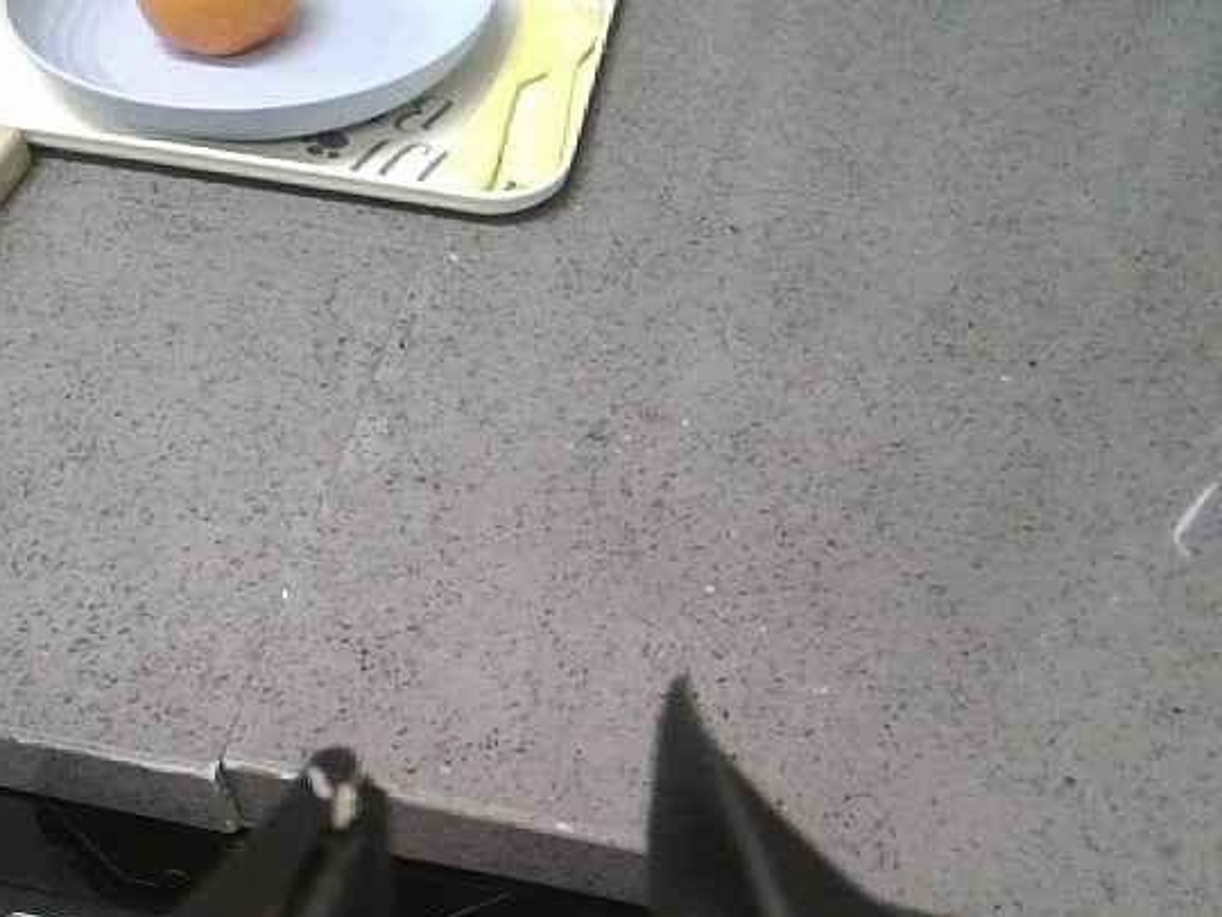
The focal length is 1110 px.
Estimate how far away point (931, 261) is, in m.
0.450
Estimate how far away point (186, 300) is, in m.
0.426
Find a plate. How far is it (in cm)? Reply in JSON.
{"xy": [349, 57], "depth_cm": 53.3}
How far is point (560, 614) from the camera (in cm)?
34.0
